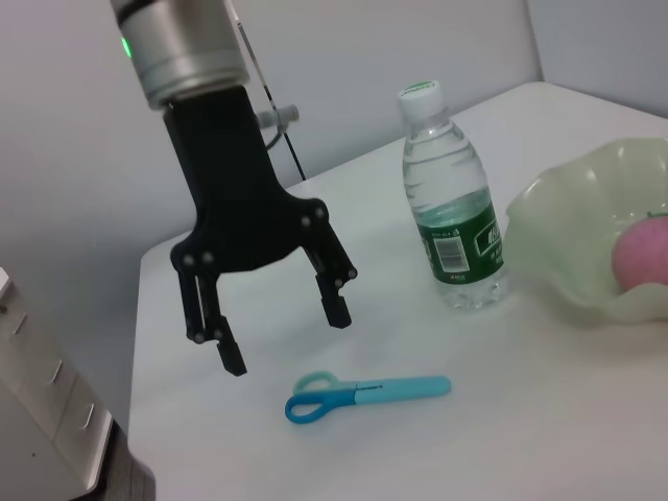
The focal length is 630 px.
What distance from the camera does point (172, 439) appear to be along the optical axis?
492 millimetres

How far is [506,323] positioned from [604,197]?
0.473 ft

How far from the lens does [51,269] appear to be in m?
0.826

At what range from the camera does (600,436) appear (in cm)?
36.6

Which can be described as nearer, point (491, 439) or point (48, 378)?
point (491, 439)

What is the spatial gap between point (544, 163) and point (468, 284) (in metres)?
0.252

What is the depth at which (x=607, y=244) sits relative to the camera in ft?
1.671

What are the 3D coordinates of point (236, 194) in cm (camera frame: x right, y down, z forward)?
(-5.9, -3.2, 35.4)

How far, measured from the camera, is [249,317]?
609 millimetres

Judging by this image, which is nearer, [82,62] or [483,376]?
[483,376]

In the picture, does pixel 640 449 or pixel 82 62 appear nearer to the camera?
pixel 640 449

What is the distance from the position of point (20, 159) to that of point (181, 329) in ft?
1.042

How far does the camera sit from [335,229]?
70.9 cm

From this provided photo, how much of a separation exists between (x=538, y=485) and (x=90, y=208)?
0.652m

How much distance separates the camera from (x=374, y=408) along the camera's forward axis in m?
0.447

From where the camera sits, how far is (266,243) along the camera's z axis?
0.365m

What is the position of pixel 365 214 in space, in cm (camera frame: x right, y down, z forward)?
(2.8, -4.3, 71.4)
